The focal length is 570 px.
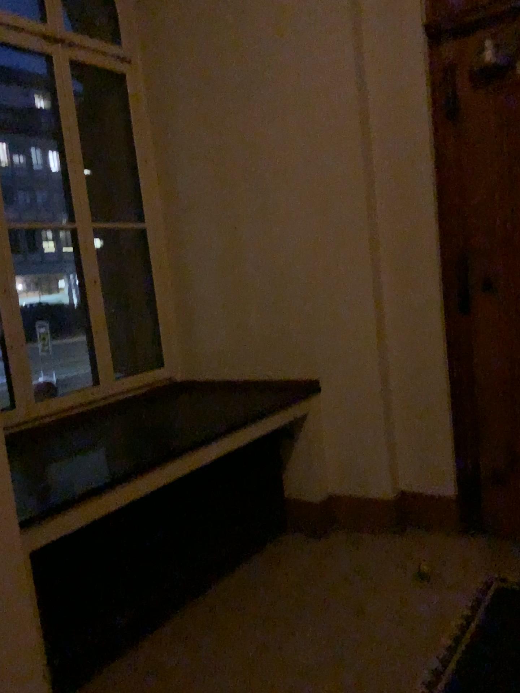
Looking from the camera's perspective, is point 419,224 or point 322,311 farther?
point 322,311

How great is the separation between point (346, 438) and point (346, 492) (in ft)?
1.14

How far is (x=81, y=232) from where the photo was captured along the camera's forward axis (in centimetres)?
325

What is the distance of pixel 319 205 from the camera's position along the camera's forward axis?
3.38 meters

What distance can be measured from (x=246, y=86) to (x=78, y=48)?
101 cm

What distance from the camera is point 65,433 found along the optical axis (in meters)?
3.22

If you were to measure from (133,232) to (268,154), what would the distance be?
1.09m

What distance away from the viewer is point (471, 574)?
2.91 m

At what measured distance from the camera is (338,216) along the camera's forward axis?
334 cm

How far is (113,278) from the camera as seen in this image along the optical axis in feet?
13.5

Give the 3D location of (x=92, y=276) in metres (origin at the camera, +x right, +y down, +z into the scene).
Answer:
(-0.94, -0.35, 3.24)

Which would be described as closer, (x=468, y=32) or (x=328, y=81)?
(x=468, y=32)

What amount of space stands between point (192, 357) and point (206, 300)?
42cm

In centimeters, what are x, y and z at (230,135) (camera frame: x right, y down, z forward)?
(-18, -127, 359)

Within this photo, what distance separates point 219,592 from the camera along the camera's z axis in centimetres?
298

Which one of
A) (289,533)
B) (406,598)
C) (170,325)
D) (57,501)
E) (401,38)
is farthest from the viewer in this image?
(170,325)

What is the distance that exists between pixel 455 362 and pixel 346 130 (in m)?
1.47

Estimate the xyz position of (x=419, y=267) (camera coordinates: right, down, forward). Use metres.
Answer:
(0.92, -0.41, 3.30)

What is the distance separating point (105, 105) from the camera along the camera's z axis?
13.3 feet

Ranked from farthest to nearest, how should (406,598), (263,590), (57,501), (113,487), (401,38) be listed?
(401,38), (263,590), (406,598), (113,487), (57,501)

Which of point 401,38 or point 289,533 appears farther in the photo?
point 289,533

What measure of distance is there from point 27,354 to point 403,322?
213 cm

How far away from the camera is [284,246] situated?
3529mm
